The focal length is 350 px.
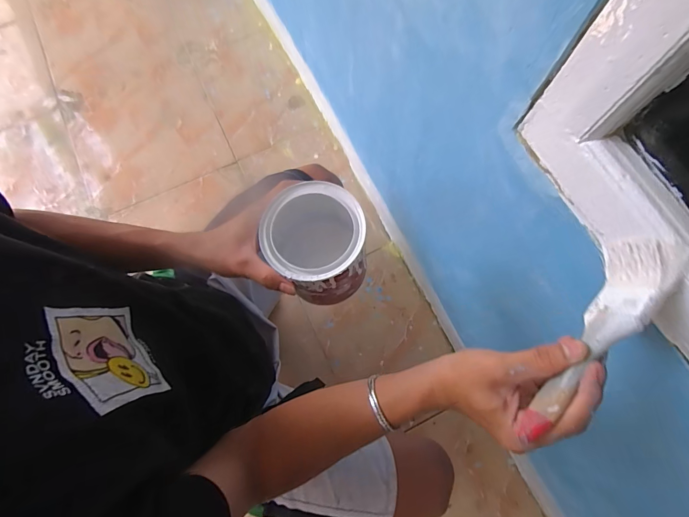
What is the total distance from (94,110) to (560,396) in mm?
1337

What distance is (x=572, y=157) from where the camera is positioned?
295mm

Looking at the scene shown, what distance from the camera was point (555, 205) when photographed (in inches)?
13.16

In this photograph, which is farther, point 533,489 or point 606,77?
point 533,489

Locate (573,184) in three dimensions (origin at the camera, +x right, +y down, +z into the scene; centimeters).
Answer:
(19.9, -6.4, 30.6)

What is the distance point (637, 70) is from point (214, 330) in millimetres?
477

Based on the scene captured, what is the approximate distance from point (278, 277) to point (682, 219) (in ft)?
1.088

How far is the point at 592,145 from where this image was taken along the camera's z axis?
0.278 metres

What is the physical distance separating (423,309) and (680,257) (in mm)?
668

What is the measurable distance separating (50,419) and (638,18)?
0.434 m

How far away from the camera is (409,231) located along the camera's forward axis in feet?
2.530

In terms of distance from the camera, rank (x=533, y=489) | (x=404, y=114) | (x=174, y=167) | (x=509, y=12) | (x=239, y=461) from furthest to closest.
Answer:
(x=174, y=167) → (x=533, y=489) → (x=404, y=114) → (x=239, y=461) → (x=509, y=12)

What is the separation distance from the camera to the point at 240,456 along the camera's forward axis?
346 millimetres

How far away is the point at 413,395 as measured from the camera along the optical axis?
0.333 meters

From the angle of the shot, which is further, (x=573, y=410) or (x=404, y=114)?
(x=404, y=114)

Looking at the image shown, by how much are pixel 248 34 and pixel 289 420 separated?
1.212m

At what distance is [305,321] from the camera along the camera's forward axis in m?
0.880

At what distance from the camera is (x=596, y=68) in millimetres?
244

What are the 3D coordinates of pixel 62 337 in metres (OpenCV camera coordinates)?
(-0.211, 0.059, 0.264)

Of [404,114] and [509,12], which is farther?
[404,114]

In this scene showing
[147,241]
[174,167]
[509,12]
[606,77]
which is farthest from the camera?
[174,167]

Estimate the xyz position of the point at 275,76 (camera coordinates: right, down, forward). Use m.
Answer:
(-0.215, -0.567, 1.098)

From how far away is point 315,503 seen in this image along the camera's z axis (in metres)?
0.489
